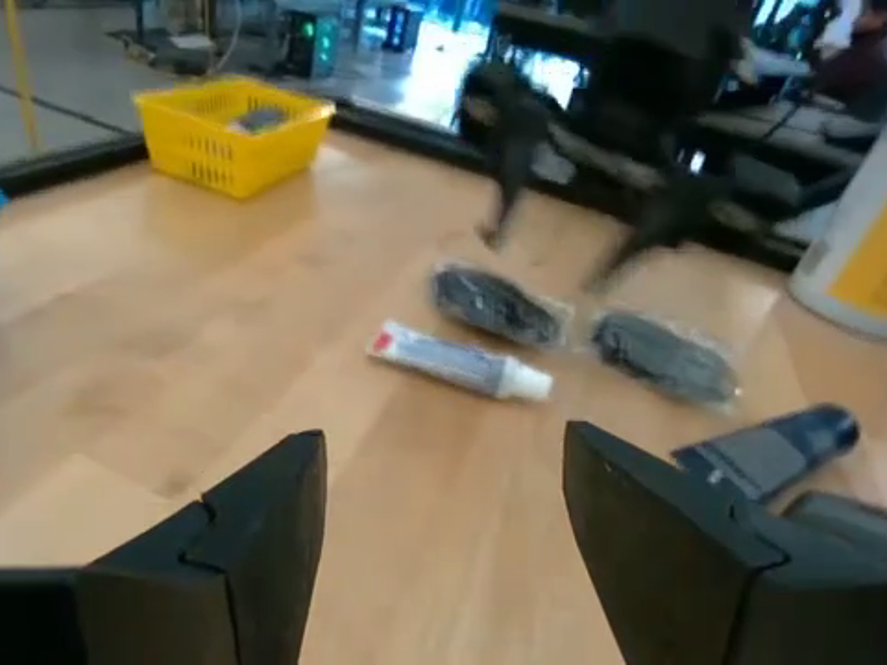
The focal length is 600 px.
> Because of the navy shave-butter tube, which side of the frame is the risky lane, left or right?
right
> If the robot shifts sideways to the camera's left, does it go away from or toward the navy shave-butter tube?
away from
